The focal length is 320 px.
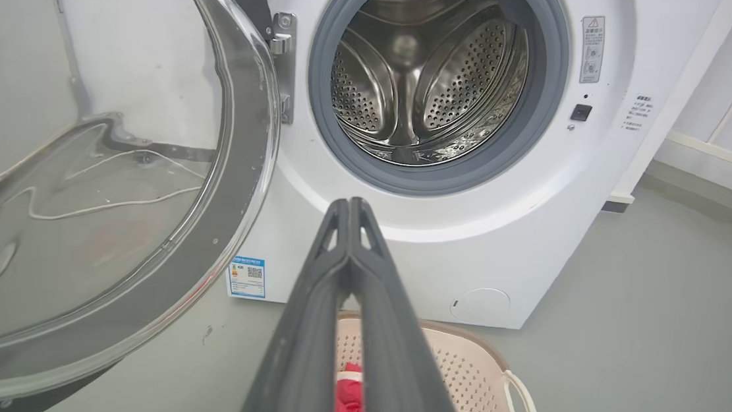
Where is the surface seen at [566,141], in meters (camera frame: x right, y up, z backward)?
(0.292, 0.095, -0.474)

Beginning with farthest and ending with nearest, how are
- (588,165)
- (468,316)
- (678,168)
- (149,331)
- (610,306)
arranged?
(678,168) > (610,306) > (468,316) > (588,165) > (149,331)

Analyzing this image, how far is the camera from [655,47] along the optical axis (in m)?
0.38

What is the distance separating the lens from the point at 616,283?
35.99 inches

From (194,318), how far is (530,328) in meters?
0.72

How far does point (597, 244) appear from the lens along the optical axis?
1045 mm

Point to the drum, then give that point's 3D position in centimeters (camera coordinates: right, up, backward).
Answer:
(425, 66), at (13.9, 33.1, -75.7)

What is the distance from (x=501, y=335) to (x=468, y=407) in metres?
0.23

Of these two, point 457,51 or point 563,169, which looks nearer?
point 563,169

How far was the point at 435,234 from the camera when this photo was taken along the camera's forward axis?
56.4 cm

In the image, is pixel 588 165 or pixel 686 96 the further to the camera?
pixel 686 96

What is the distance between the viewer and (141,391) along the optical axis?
1.722ft

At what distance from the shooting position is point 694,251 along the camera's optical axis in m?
1.09

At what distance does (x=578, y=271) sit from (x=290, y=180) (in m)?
0.86

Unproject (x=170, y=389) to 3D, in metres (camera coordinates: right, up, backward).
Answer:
(-0.326, -0.306, -0.536)

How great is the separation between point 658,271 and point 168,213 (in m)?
1.27

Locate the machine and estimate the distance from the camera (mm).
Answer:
(464, 244), 566 mm

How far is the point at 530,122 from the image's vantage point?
46.2 cm

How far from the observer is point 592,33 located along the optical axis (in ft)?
1.28
